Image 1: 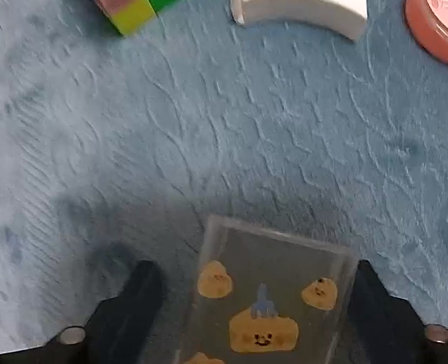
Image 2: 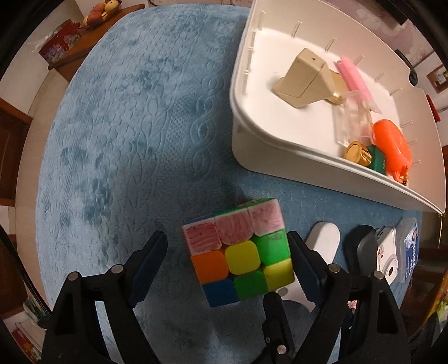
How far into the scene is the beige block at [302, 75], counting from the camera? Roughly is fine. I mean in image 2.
Approximately 11 cm.
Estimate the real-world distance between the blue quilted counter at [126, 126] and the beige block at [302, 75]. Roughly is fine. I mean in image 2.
About 17 cm.
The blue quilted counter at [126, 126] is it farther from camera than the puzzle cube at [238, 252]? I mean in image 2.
yes
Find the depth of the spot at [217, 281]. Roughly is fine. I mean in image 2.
That's 8 cm.
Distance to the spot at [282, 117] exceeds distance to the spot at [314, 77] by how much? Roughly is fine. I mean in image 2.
Roughly 5 cm farther from the camera.
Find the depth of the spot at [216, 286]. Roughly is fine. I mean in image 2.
Somewhere near 8 cm.
